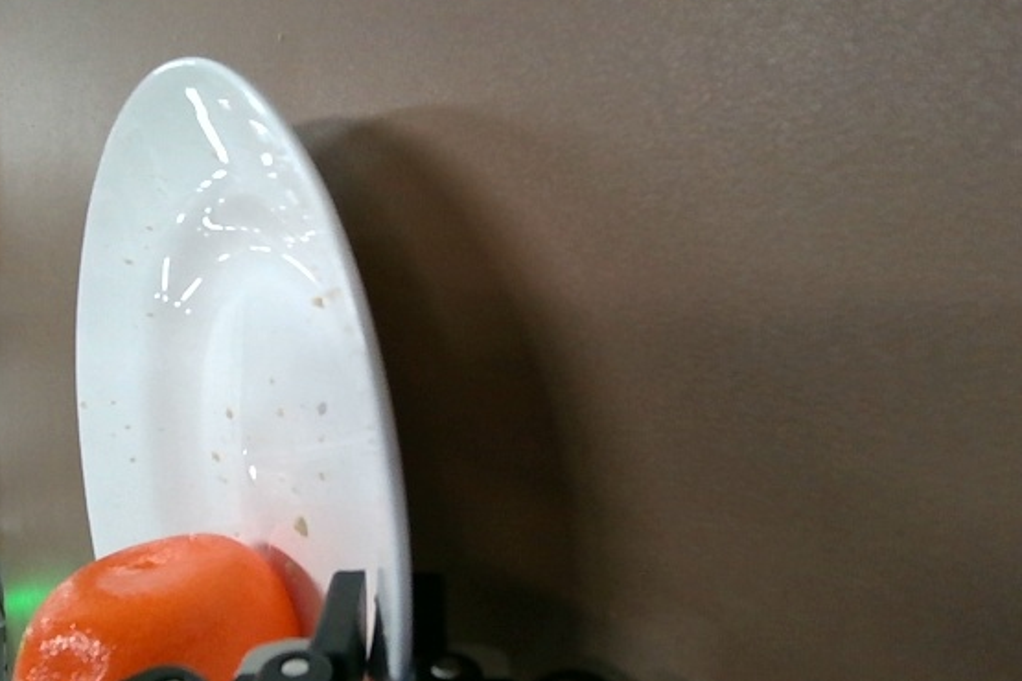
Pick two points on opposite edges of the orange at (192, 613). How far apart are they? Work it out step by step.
True size ≈ 7.3 cm
Endpoints: (20, 648), (314, 589)
Apparent size = √((314 - 20)² + (648 - 589)²) = 300 px
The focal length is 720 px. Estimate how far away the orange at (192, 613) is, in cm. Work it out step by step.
Depth = focal length · true size / apparent size = 720 · 7.3 / 300 = 17.5 cm
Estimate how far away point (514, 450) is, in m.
0.149
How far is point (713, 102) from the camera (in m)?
0.112
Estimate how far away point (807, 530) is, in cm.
10.5
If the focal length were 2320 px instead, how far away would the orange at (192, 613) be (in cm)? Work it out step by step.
Depth = focal length · true size / apparent size = 2320 · 7.3 / 300 = 56.5 cm
